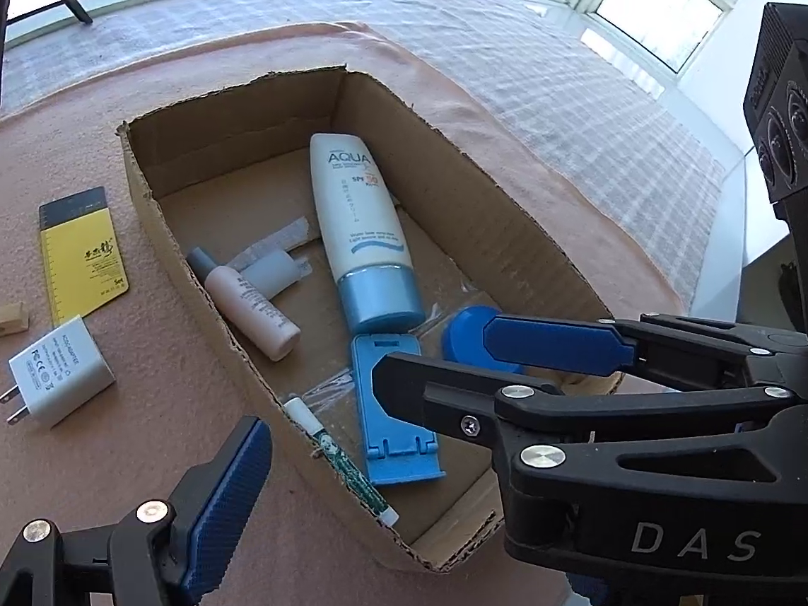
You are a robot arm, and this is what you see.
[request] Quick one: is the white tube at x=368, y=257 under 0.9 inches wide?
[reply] No
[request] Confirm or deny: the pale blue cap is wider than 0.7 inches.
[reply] Yes
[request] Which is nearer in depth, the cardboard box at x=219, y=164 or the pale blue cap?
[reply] The pale blue cap
